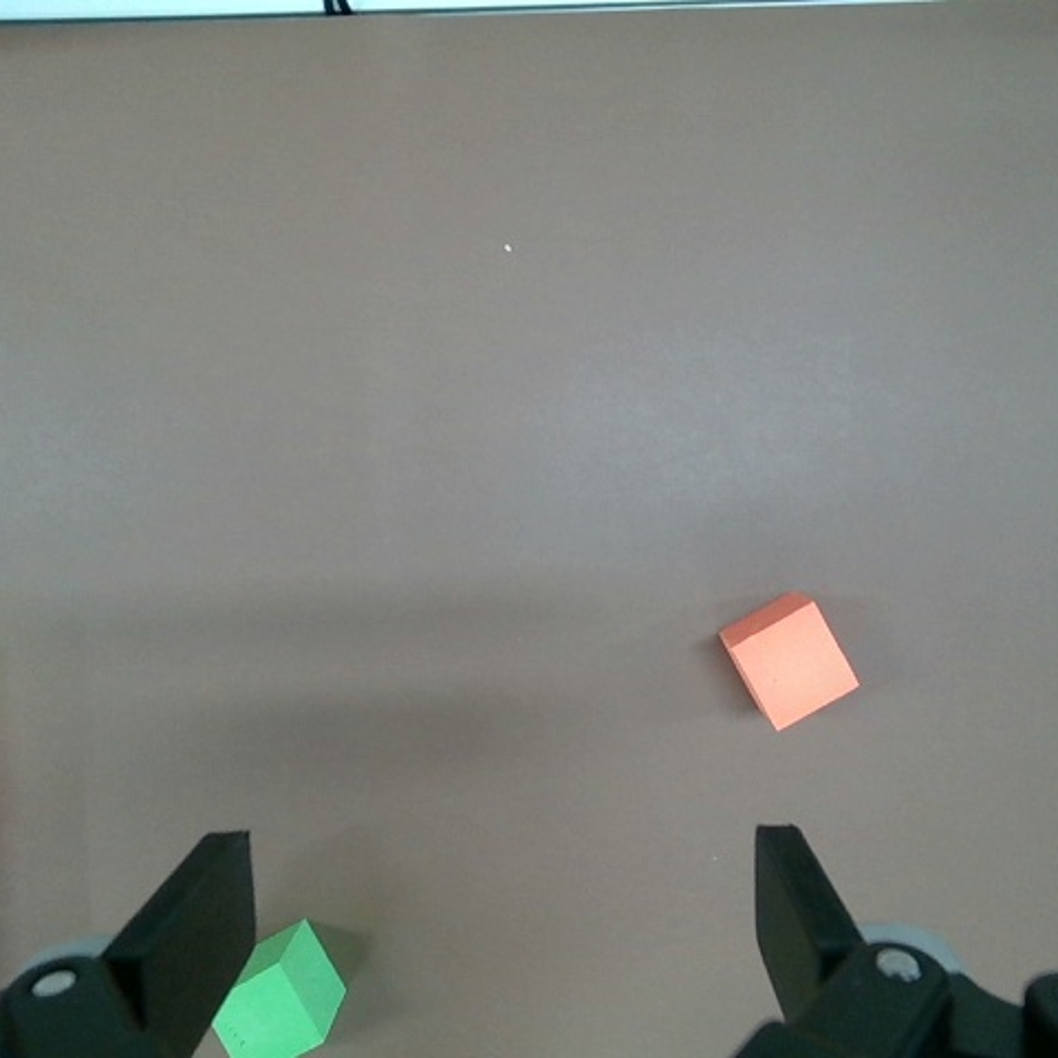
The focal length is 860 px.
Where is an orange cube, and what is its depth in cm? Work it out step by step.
Position in the image: (792, 666)
Edge pixels: (761, 610), (817, 710)
Span in pixels = √((817 − 761)² + (710 − 610)²) = 115 px
Actual span ≈ 7.2 cm
Distance from the camera = focal length × actual span / span in pixels = 860 × 7.2 / 115 = 53.8 cm
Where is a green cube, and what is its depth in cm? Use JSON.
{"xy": [278, 1012], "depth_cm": 55.1}
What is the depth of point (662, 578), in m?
0.595
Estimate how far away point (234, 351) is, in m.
0.591
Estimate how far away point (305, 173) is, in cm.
58.4
